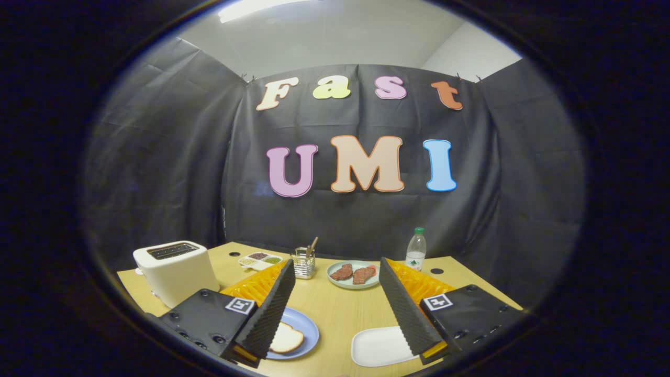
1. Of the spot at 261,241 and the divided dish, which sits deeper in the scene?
The spot at 261,241
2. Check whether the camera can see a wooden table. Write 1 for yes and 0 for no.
1
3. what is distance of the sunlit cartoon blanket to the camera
No sunlit cartoon blanket visible
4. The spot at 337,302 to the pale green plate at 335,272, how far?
17.1 cm
